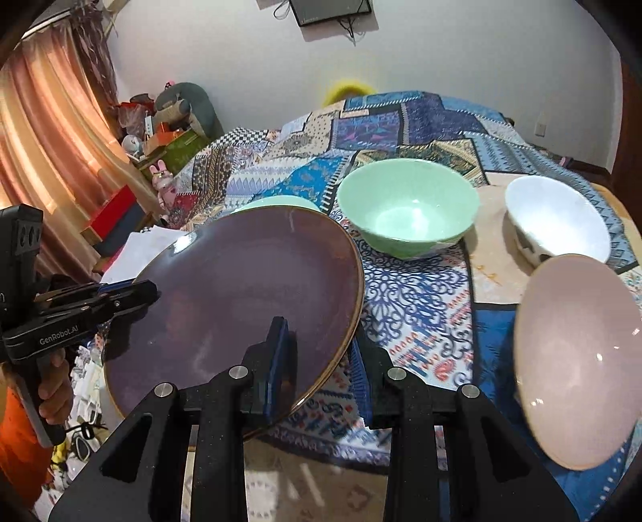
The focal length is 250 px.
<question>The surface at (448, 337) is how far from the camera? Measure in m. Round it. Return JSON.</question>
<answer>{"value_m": 0.16}</answer>
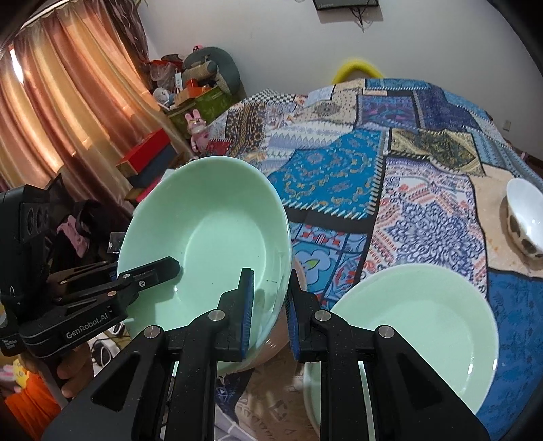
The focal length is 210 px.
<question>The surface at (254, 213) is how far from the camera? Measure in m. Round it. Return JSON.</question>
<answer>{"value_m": 0.15}</answer>
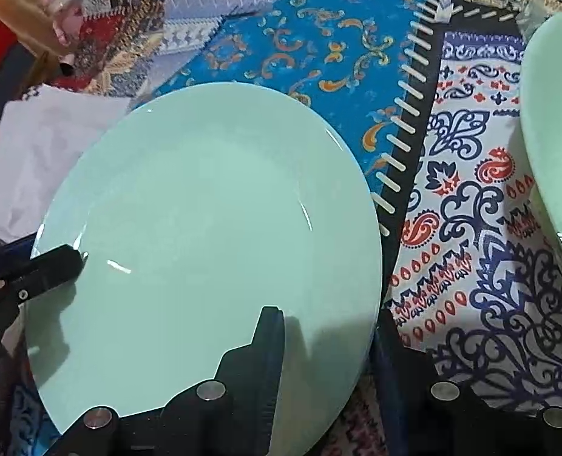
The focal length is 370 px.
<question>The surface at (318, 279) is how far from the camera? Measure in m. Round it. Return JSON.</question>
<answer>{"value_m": 0.13}</answer>
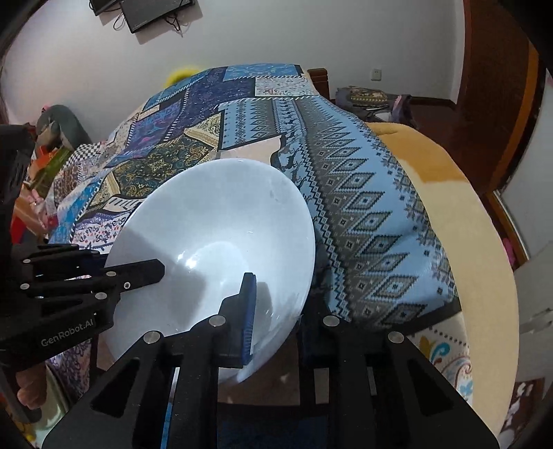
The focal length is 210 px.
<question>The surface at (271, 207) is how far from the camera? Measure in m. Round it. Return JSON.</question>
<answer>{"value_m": 0.13}</answer>
